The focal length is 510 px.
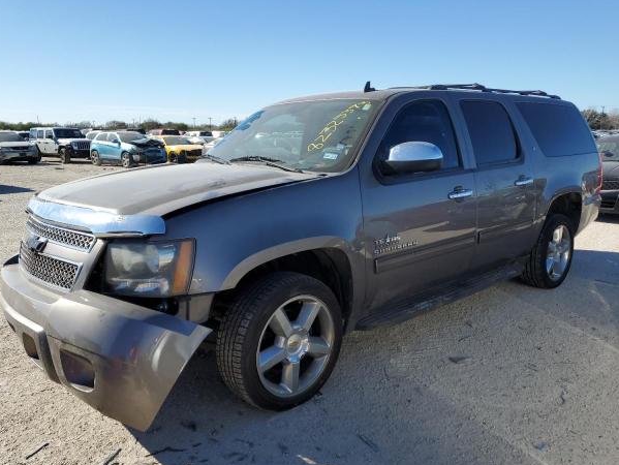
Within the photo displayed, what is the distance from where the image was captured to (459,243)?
12.4ft

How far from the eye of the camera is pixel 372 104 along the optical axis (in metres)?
3.51

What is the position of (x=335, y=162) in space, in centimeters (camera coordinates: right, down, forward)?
(16, -44, 321)

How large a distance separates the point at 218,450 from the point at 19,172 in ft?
68.3

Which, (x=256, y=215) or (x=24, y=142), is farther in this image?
(x=24, y=142)

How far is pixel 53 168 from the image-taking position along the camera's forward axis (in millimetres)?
22051

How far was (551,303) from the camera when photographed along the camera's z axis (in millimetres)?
4751

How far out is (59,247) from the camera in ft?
8.61

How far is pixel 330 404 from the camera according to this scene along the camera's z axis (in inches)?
117

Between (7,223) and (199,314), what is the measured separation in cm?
726

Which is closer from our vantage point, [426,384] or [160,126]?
[426,384]

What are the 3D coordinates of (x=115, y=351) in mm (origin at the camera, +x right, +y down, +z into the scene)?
(-846, 520, 2198)

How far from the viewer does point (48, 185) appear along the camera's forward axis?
1498 cm

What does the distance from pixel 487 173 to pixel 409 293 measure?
47.9 inches

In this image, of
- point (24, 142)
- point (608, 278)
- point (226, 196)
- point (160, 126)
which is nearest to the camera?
point (226, 196)

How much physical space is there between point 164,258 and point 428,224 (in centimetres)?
186

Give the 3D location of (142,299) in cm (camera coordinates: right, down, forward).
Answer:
(-82, 33, 247)

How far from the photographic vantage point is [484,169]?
400 centimetres

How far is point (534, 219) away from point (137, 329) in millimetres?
3778

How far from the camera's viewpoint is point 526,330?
4.12 metres

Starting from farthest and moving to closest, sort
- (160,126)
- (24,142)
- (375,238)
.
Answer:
(160,126) → (24,142) → (375,238)

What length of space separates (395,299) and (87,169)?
68.4 feet

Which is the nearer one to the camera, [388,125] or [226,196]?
[226,196]
